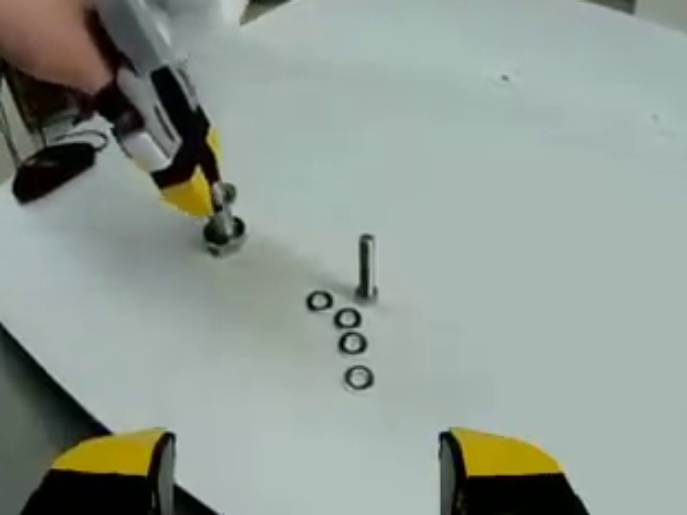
When you look at this picture and think about how far things are from the camera, which would you say is nearer, the surface at (x=520, y=23) or the surface at (x=1, y=163)?

surface at (x=520, y=23)

When you look at this picture and think about how far things are from the camera, which would you say is nearer, the surface at (x=666, y=75) or the surface at (x=5, y=421)?

surface at (x=5, y=421)

When you look at this picture and think about how far things are from the camera, which would you say is nearer, the surface at (x=586, y=318) or the surface at (x=146, y=256)?

surface at (x=586, y=318)

Find the distance between the surface at (x=181, y=227) and the camera. (Unit: inches) Round it.

15

